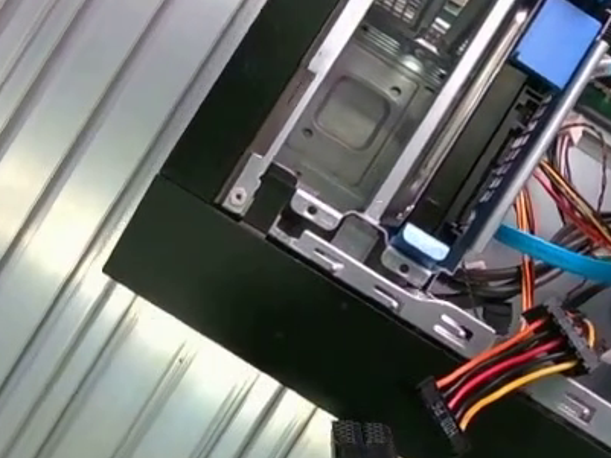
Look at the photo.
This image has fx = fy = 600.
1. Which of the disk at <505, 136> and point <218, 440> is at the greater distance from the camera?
That's point <218, 440>.
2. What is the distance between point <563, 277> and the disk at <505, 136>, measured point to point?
roughly 17.4 centimeters
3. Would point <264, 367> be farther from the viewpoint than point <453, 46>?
No.
